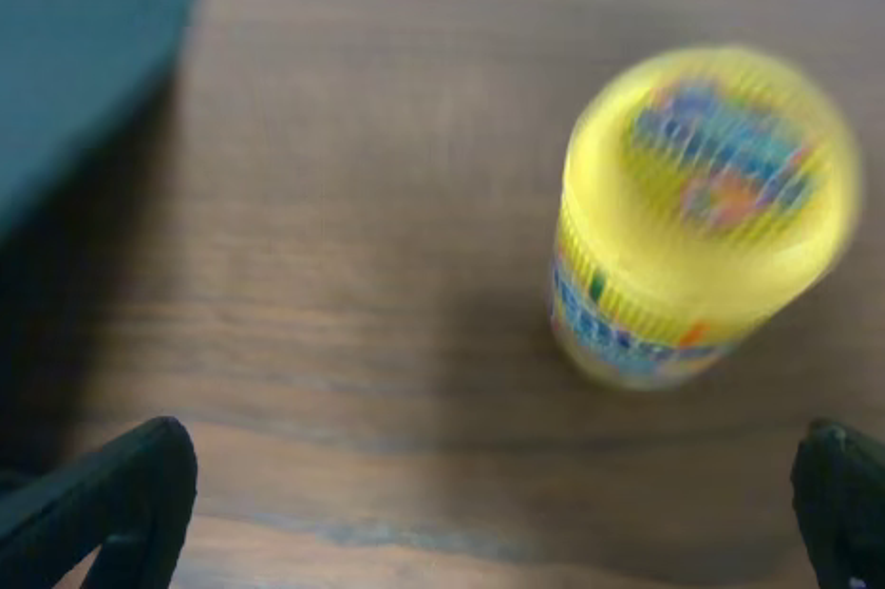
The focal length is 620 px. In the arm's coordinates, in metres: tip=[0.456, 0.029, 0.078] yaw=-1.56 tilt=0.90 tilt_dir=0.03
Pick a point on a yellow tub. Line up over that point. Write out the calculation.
Yellow tub: pixel (703, 208)
Going straight down, the gripper lands at: (501, 512)
Gap right in the image ≈ 0.038 m
Gap up in the image ≈ 0.044 m
Image right, in the arm's axes = (cos(yaw), sin(yaw)) = (cos(-1.56), sin(-1.56)) = (0.011, -1.000)
Image up, in the arm's axes = (-sin(yaw), cos(yaw)) = (1.000, 0.011)
Move = gap right × image right + gap up × image up = 0.038 × (0.011, -1.000) + 0.044 × (1.000, 0.011) = (0.044, -0.038) m
Target = tip + move = (0.456, 0.029) + (0.044, -0.038) = (0.500, -0.009) m
Distance to move = √(0.044² + (-0.038)²) = 0.058 m
Lined up before the move (within 0.02 m)? 0.058 ≥ 0.02, so no
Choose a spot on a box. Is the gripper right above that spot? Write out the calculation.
Box: pixel (21, 76)
Going straight down, the gripper lands at: (501, 512)
Gap right in the image ≈ -0.178 m
Gap up in the image ≈ 0.146 m
Image right, in the arm's axes = (cos(yaw), sin(yaw)) = (cos(-1.56), sin(-1.56)) = (0.011, -1.000)
Image up, in the arm's axes = (-sin(yaw), cos(yaw)) = (1.000, 0.011)
Move = gap right × image right + gap up × image up = -0.178 × (0.011, -1.000) + 0.146 × (1.000, 0.011) = (0.144, 0.180) m
Target = tip + move = (0.456, 0.029) + (0.144, 0.180) = (0.600, 0.209) m
Distance to move = √(0.144² + 0.180²) = 0.231 m
Lined up (within 0.02 m)? 0.231 ≥ 0.02, so no
